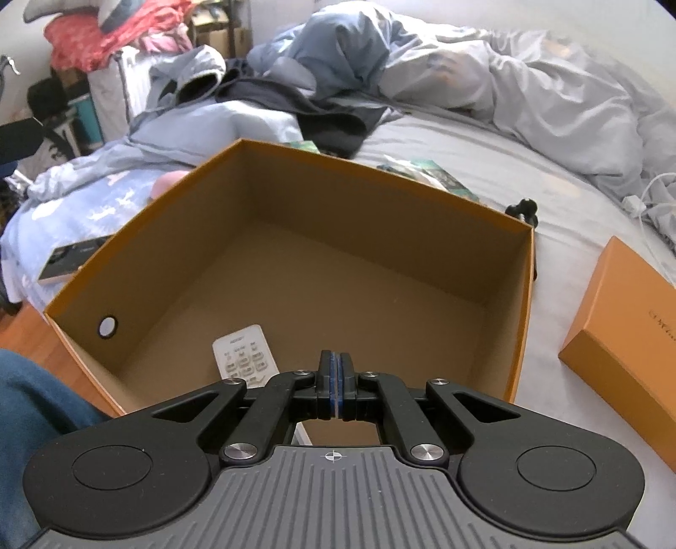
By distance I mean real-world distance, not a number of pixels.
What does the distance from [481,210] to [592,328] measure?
0.15 metres

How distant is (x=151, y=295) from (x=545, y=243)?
45.0cm

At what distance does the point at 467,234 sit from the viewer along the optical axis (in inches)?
8.73

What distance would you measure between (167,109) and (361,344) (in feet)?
1.94

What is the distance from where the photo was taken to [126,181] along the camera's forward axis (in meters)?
0.44

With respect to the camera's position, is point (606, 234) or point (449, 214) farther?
point (606, 234)

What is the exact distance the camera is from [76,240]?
0.34 m

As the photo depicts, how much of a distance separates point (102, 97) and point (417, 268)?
1.31 meters

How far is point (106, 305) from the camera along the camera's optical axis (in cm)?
19.5

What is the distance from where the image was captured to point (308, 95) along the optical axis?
22.63 inches

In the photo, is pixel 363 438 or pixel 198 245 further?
pixel 198 245

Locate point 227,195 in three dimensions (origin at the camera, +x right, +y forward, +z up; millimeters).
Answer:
(-101, 278, 83)

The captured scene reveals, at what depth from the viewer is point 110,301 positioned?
19.8cm

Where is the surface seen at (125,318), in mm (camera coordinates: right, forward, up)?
(-171, 217, -28)

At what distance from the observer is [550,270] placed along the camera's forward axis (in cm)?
31.2

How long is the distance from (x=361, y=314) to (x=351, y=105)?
23.30 inches

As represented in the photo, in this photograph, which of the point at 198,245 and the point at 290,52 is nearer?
the point at 198,245

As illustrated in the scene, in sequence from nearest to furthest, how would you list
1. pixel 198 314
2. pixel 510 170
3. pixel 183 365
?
pixel 183 365 → pixel 198 314 → pixel 510 170

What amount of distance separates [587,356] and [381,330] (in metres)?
0.19

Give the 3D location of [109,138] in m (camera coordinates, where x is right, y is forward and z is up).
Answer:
(-0.931, 0.963, 0.602)

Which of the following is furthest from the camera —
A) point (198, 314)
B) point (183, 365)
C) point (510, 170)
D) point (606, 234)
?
point (510, 170)

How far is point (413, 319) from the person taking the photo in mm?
261

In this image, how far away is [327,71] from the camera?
653 mm
